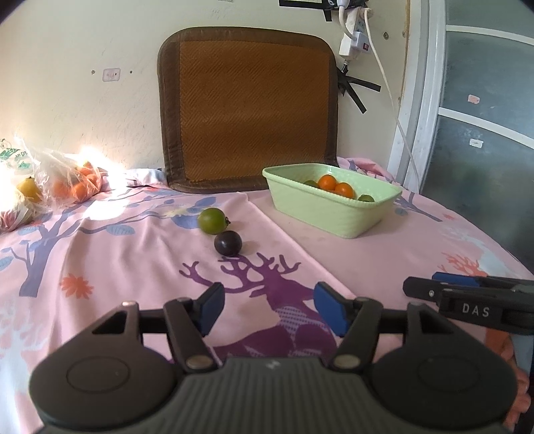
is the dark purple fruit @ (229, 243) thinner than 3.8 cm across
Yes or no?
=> Yes.
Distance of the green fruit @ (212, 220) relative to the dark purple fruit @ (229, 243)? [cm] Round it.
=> Somewhere around 4 cm.
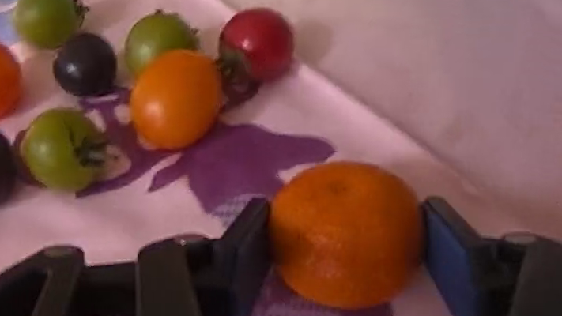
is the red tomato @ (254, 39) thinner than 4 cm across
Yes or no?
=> Yes.
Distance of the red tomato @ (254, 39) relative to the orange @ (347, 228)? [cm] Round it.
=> Somewhere around 10 cm.
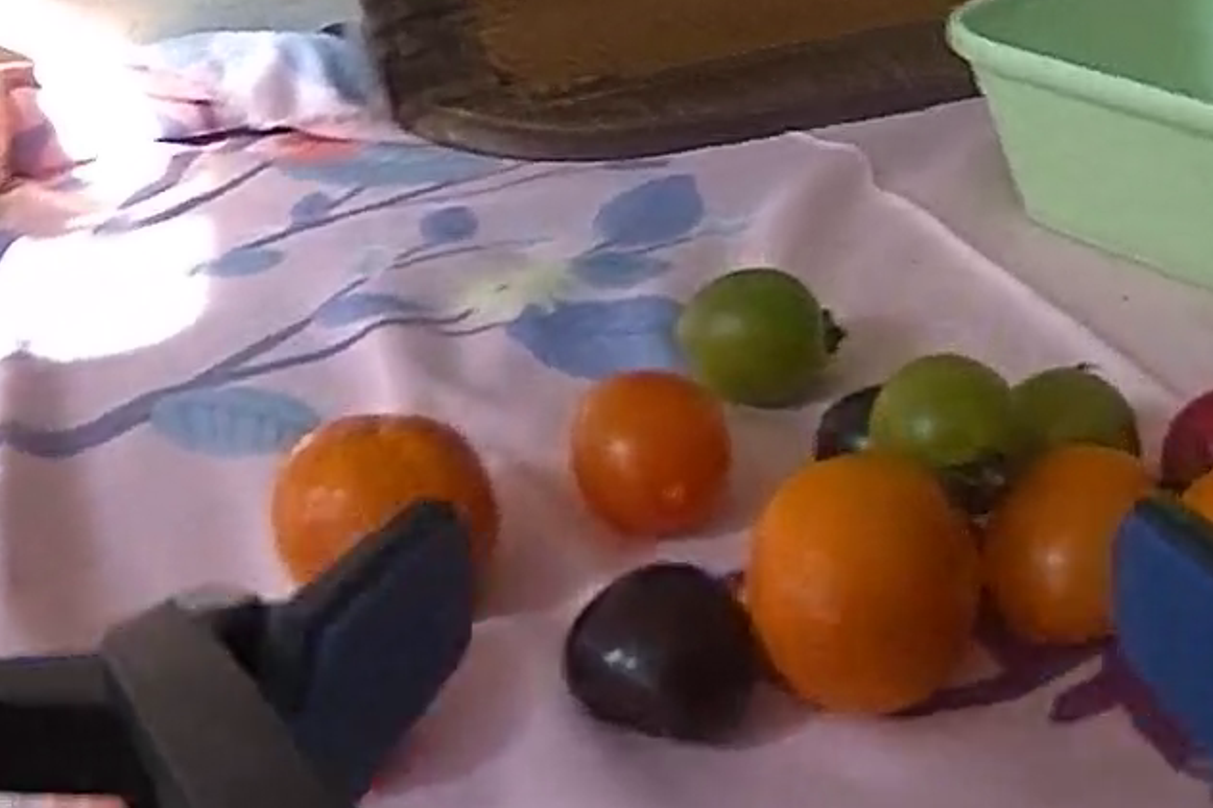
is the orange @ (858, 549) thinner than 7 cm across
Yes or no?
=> Yes.
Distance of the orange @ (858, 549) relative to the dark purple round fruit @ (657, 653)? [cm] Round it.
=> Somewhere around 3 cm.
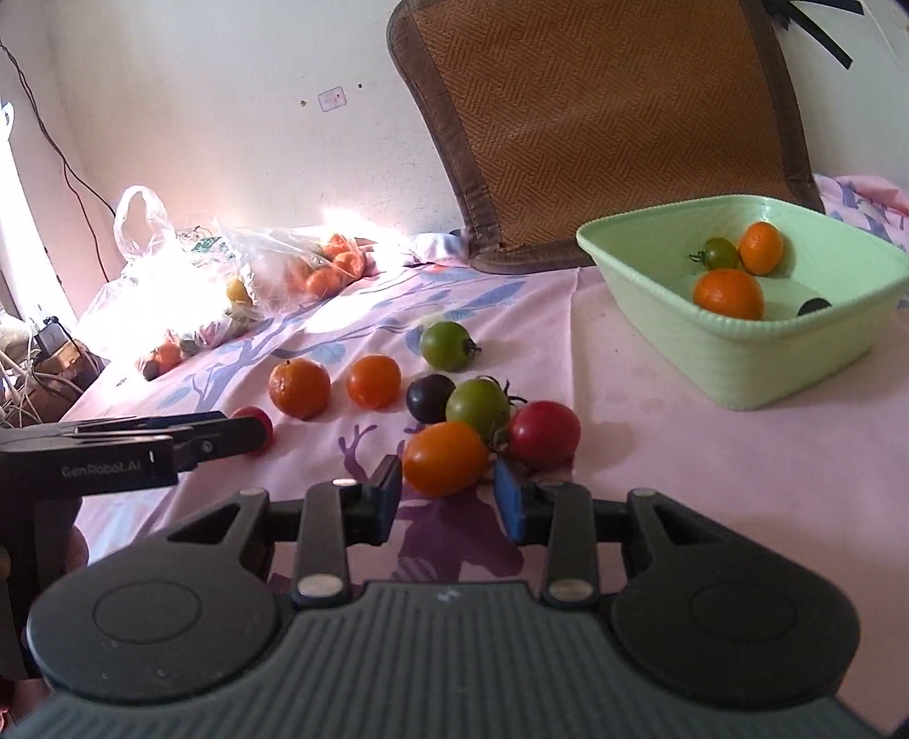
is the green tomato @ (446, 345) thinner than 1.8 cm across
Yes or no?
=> No.
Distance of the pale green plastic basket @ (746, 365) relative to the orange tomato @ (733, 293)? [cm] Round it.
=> Somewhere around 7 cm.
